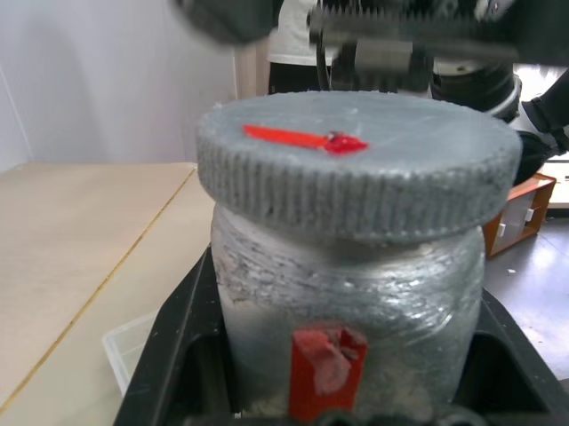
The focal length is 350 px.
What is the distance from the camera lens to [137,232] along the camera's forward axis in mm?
474

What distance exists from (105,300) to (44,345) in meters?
0.07

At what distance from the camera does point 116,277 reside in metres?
0.39

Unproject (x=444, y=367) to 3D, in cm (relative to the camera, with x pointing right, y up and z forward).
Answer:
(2.7, -2.6, 5.8)

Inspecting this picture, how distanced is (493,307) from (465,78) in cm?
22.9

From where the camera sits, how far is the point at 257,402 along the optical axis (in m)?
0.06

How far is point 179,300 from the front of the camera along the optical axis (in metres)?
0.07

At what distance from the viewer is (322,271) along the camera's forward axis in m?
0.05

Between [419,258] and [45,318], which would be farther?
[45,318]

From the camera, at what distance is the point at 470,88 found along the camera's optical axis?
250 mm

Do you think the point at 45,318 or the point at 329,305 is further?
the point at 45,318

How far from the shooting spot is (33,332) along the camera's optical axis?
0.32 metres

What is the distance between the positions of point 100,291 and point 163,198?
0.723 feet

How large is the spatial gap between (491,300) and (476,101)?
236mm

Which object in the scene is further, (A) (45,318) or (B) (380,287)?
(A) (45,318)

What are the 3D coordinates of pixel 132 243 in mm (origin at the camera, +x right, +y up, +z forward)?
(-198, -38, 453)

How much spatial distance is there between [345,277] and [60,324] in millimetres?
369

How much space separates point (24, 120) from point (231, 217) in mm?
889

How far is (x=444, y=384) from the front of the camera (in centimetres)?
6.0

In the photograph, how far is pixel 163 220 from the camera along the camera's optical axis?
0.50 metres

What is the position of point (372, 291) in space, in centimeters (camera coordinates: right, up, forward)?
(1.3, -1.2, 5.3)
